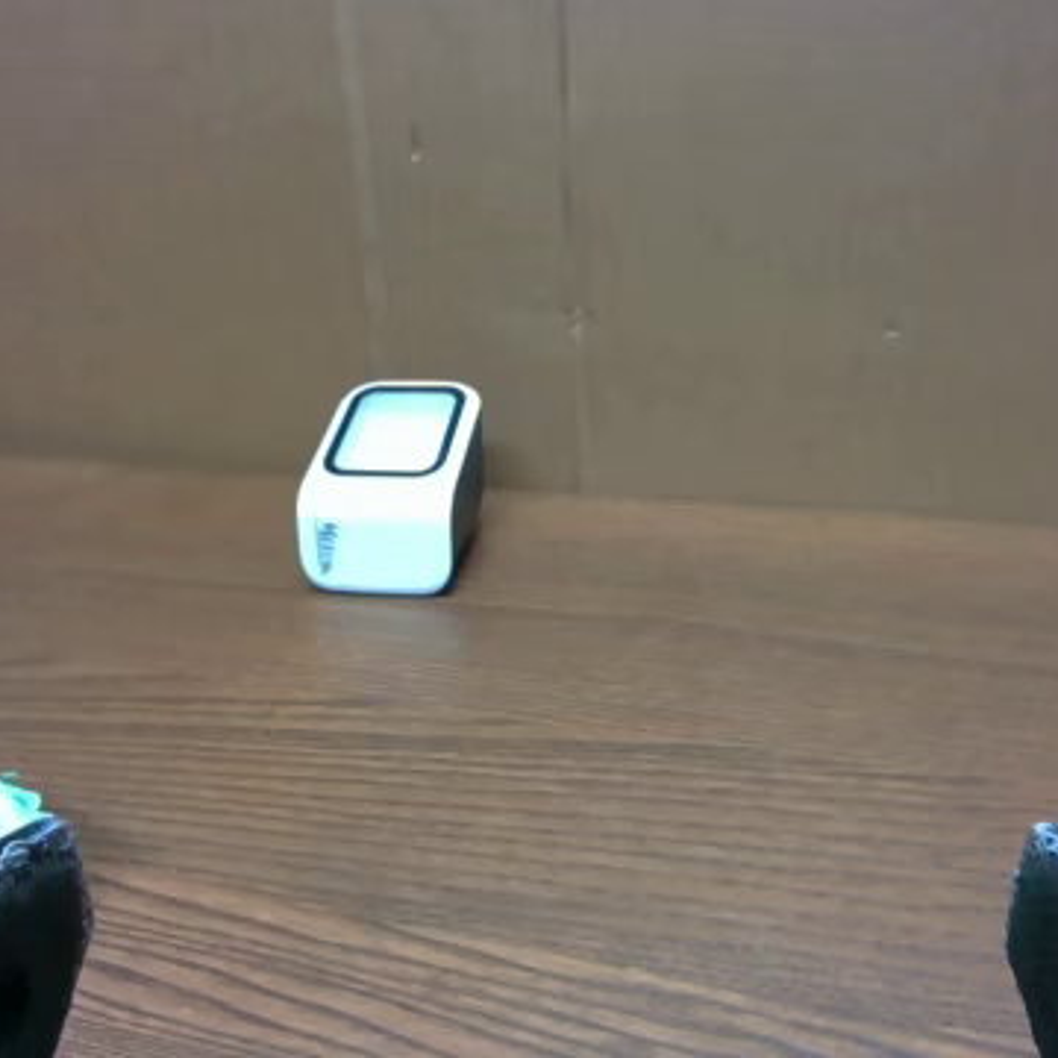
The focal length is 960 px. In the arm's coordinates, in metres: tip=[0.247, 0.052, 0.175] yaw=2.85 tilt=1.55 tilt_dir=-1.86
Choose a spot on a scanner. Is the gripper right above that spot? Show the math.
Scanner: at (395, 489)
Where the gripper would land: below the picture
Error right in the picture ≈ -0.090 m
Error up in the picture ≈ 0.411 m
Picture right, in the arm's axes = (cos(yaw), sin(yaw)) = (cos(2.85), sin(2.85)) = (-0.958, 0.287)
Picture up, in the arm's axes = (-sin(yaw), cos(yaw)) = (-0.287, -0.958)
Move = error right * picture right + error up * picture up = -0.090 * (-0.958, 0.287) + 0.411 * (-0.287, -0.958) = (-0.032, -0.420) m
Target = tip + move = (0.247, 0.052) + (-0.032, -0.420) = (0.215, -0.368) m
Length of the move = sqrt((-0.032)^2 + (-0.420)^2) = 0.421 m
Lined up (within 0.02 m)? 0.421 >= 0.02, so no
